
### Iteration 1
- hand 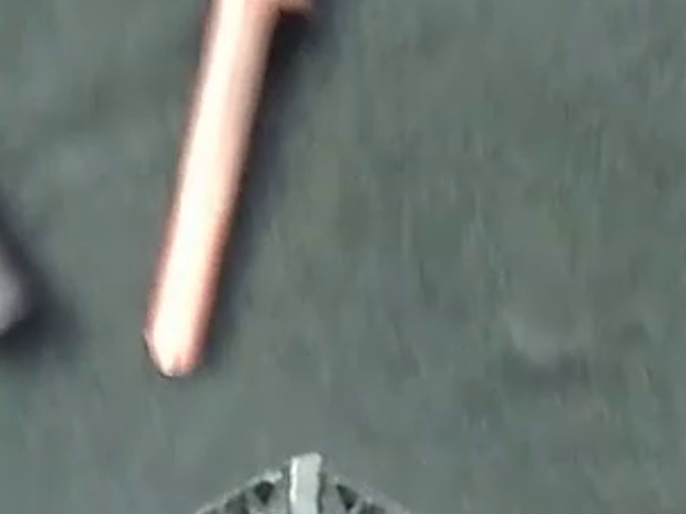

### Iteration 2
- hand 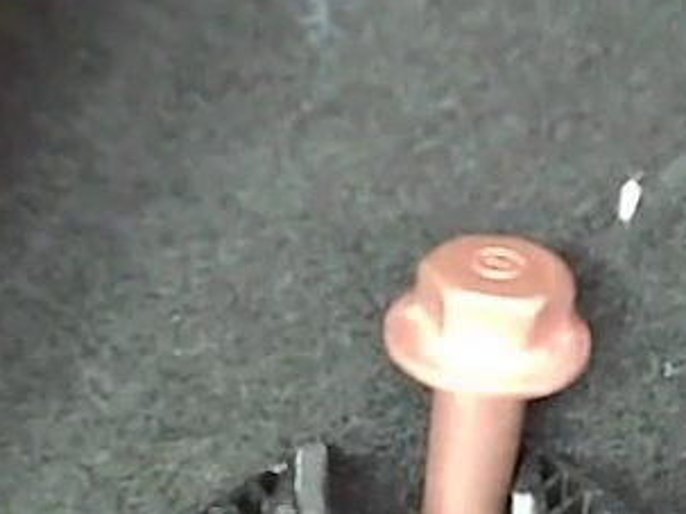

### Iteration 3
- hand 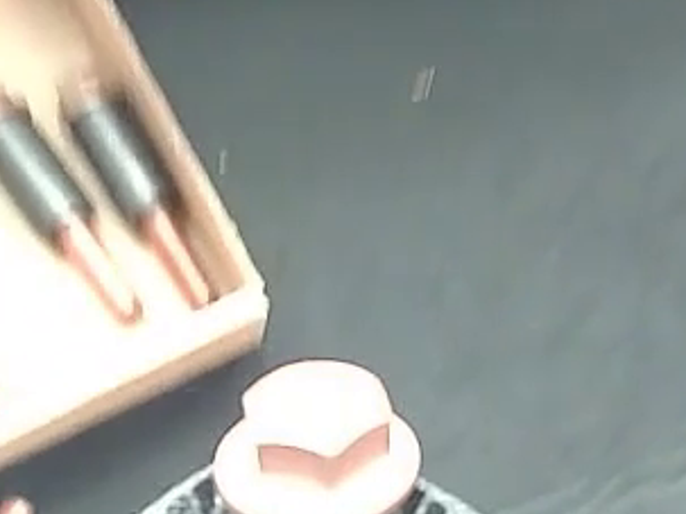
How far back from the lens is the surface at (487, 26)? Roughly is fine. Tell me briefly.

The camera depth at the surface at (487, 26) is 34 centimetres.

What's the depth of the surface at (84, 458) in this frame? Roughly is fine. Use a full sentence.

The range from the camera to the surface at (84, 458) is 27 centimetres.

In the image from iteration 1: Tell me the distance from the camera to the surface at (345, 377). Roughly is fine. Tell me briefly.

The camera depth at the surface at (345, 377) is 18 centimetres.

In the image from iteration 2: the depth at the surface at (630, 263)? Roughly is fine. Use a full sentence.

The camera is separated from the surface at (630, 263) by 13 centimetres.

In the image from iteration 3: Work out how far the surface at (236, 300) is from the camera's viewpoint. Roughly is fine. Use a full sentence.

Relative to the camera, the surface at (236, 300) sits at a depth of 26 centimetres.

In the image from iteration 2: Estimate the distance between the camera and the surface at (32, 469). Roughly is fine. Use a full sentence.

Along the camera's viewing axis, the surface at (32, 469) is 15 centimetres out.

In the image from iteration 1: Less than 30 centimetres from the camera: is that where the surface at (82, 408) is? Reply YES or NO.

YES

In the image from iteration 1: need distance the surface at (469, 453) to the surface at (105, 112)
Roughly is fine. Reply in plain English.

Straight-line distance, the surface at (469, 453) to the surface at (105, 112): 9 centimetres.

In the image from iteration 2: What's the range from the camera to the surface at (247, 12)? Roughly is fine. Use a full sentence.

In camera coordinates, the surface at (247, 12) has a depth of 12 centimetres.

